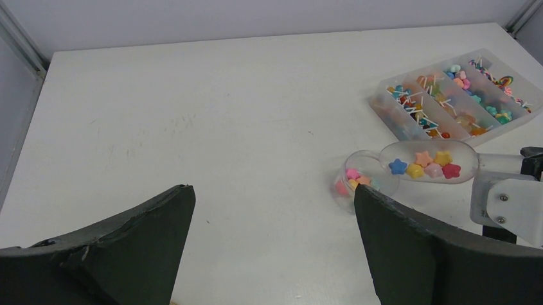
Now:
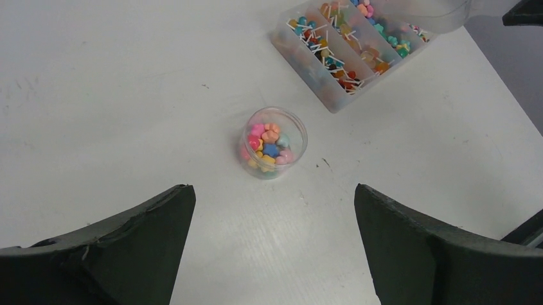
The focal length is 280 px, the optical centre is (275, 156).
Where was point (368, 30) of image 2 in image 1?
[464, 99]
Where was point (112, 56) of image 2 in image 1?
[245, 104]
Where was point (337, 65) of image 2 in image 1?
[431, 126]
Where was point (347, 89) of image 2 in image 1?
[440, 147]
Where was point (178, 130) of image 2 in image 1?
[285, 163]
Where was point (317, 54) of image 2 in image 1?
[412, 115]
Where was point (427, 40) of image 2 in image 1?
[531, 111]
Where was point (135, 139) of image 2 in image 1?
[251, 165]
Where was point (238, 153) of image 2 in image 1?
[331, 189]
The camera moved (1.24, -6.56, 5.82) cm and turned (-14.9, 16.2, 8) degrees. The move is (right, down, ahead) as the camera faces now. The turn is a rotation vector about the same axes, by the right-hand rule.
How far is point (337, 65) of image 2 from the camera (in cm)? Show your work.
Match in image 1: (431, 126)
Lens distortion: small
With the camera's turn undone = (431, 126) rotated by (14.9, -16.2, -8) degrees = (336, 40)
Shift in y = 40 - 65 = -25 px
Pixels from centre = 40 - 156 = -116 px
Depth = (focal length * move down - pixels from centre * move ahead) / shift = (280 * (-6.56) - (-116) * 5.82) / (-25) = (-1836.8 - (-675.12)) / (-25) = -1161.68 / (-25) = 46.5 cm
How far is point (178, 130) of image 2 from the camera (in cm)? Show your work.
Match in image 1: (285, 163)
Lens distortion: small
With the camera's turn undone = (285, 163) rotated by (14.9, -16.2, -8) degrees = (199, 92)
Shift in y = 92 - 130 = -38 px
Pixels from centre = 92 - 156 = -64 px
Depth = (focal length * move down - pixels from centre * move ahead) / shift = (280 * (-6.56) - (-64) * 5.82) / (-38) = (-1836.8 - (-372.48)) / (-38) = -1464.32 / (-38) = 38.5 cm
